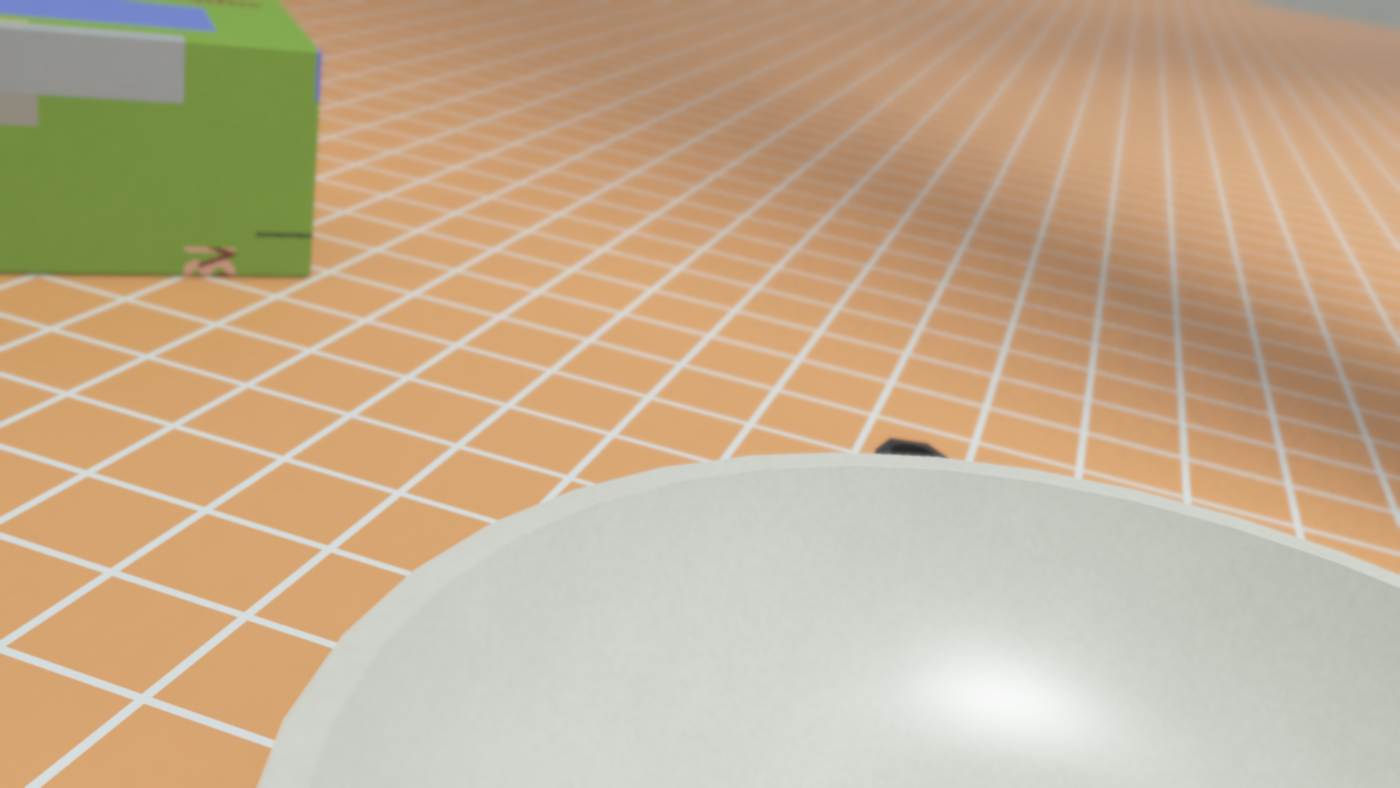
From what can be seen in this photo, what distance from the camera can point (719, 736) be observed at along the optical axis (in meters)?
0.12

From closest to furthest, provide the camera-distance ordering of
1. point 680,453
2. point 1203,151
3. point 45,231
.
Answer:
point 680,453 < point 45,231 < point 1203,151

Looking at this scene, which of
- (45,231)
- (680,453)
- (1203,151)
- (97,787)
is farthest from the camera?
(1203,151)

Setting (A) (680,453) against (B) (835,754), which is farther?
(A) (680,453)

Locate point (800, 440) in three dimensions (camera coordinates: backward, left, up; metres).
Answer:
(-0.210, -0.015, -0.007)

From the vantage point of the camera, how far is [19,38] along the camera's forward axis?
0.21 meters

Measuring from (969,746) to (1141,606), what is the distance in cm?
2.3

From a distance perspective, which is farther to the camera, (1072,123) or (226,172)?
(1072,123)

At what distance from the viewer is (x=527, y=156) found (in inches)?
13.50

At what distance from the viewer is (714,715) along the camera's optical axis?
12.5cm

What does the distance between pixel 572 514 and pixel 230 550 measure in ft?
0.18

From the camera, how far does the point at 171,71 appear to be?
0.712 feet

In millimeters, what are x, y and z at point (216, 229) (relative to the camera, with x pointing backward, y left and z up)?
(-230, 80, 27)

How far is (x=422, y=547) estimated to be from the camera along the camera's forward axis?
164 millimetres

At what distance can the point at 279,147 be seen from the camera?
229mm

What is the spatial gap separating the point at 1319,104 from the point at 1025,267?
45.1 cm

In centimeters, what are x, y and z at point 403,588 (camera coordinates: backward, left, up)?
(-10.5, 2.3, -1.5)

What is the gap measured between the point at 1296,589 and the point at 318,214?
199 millimetres

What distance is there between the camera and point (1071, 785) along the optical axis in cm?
13.1

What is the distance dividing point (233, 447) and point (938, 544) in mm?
93

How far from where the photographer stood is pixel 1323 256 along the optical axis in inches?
14.99

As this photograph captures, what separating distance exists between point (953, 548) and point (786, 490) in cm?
1.9
